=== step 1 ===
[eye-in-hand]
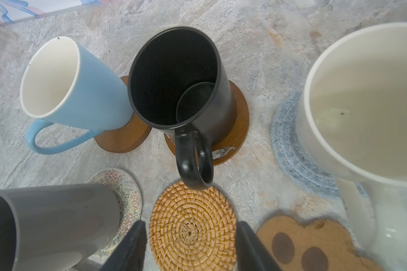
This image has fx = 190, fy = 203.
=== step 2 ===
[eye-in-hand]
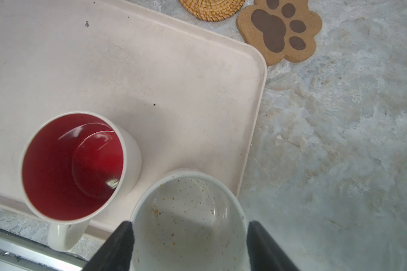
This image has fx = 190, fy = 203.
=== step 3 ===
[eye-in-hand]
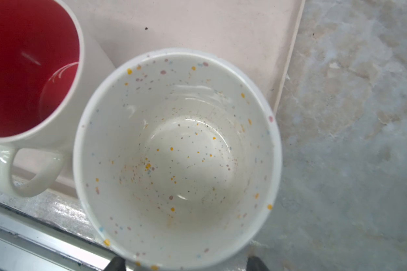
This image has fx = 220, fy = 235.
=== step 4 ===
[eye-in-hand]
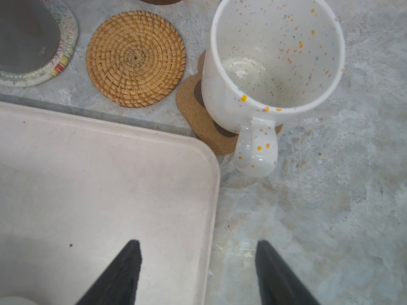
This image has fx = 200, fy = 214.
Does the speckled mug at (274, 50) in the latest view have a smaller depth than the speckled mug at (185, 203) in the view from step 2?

Yes

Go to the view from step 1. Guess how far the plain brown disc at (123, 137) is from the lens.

Approximately 10.7 inches

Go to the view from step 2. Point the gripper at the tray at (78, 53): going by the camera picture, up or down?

Up

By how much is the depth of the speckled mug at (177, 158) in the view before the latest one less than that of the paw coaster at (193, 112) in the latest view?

1.4 inches

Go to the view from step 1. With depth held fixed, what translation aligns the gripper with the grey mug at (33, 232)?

Left: 4.6 inches, down: 2.0 inches

